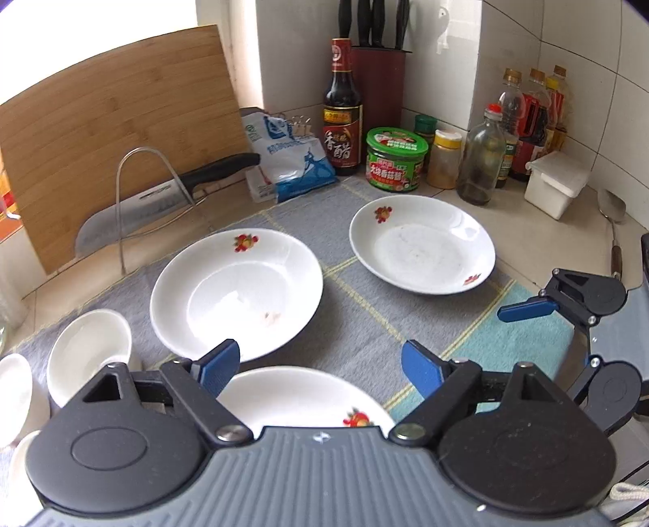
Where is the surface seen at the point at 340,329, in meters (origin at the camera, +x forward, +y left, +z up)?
(0.293, -0.019, -0.057)

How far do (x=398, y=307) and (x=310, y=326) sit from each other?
9.3cm

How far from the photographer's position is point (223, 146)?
0.402 m

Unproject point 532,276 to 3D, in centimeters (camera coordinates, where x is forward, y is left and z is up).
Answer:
(33.8, -28.7, -0.7)

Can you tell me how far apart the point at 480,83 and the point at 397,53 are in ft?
0.497

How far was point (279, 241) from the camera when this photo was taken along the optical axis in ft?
1.145

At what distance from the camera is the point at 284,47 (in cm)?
41.2

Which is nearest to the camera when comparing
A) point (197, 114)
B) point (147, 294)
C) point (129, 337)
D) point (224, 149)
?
point (129, 337)

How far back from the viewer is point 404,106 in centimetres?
52.4

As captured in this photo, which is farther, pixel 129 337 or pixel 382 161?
pixel 382 161

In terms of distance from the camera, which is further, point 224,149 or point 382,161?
point 382,161

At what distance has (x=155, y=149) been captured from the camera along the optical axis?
1.116 ft

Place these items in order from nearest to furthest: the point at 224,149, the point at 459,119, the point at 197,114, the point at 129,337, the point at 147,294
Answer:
1. the point at 129,337
2. the point at 147,294
3. the point at 197,114
4. the point at 224,149
5. the point at 459,119

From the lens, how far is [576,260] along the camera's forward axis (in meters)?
0.359

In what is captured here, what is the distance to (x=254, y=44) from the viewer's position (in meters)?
0.390

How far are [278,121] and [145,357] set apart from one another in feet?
1.263

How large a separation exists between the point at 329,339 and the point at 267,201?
0.878 ft

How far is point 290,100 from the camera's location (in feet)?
1.599

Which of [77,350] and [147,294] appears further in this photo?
[147,294]

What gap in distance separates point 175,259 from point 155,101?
223 mm

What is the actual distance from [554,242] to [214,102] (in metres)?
0.577

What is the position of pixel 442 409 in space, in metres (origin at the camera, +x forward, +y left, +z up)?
(0.068, -0.031, -0.035)

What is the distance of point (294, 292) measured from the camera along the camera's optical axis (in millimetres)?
313
